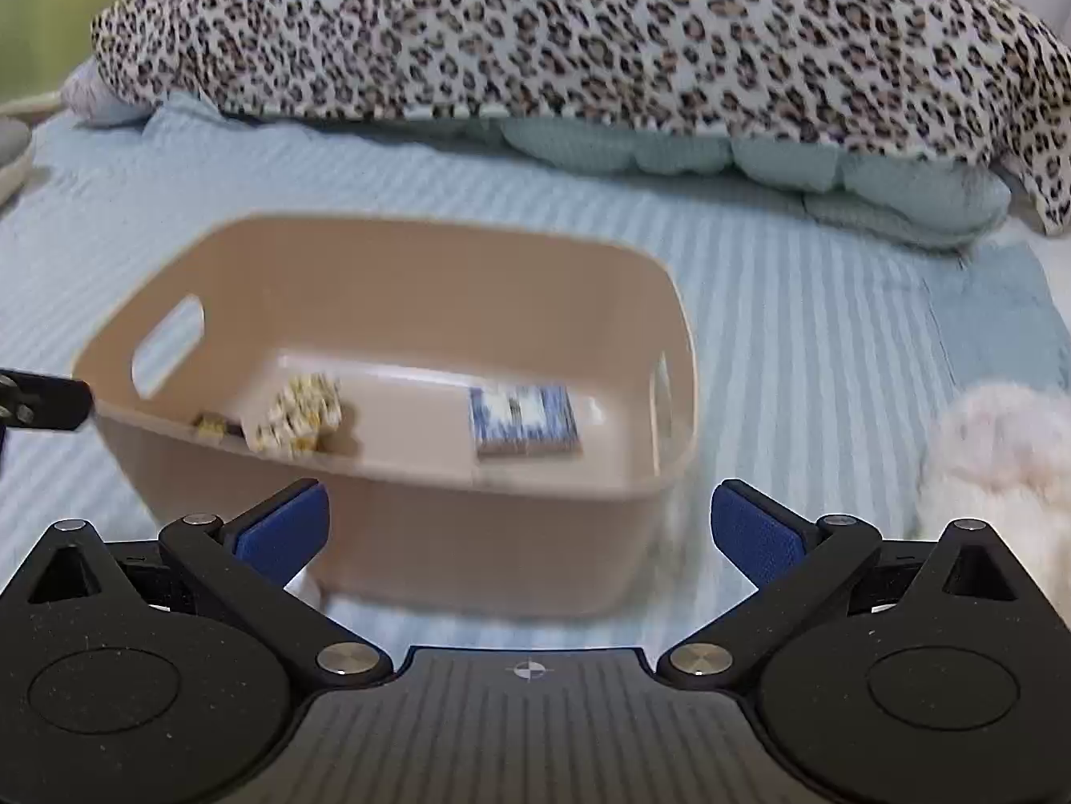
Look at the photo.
<question>From the camera, how far is the leopard-print blanket at (597, 1)?
Options: 151.7 cm | 93.8 cm | 58.0 cm</question>
<answer>58.0 cm</answer>
<question>Distance from the yellow-and-white floral scrunchie at (298, 414) to the blue patterned card box at (525, 419)?
Options: 142.2 cm | 65.1 cm | 13.7 cm | 29.8 cm</question>
<answer>13.7 cm</answer>
<question>Which lies at the greater depth: the beige plastic bin at (404, 506) or the yellow-and-white floral scrunchie at (298, 414)?
Options: the yellow-and-white floral scrunchie | the beige plastic bin</question>
<answer>the yellow-and-white floral scrunchie</answer>
<question>What's the grasp width for the blue patterned card box at (525, 419)?
Options: 13.0 cm | 6.4 cm</question>
<answer>6.4 cm</answer>
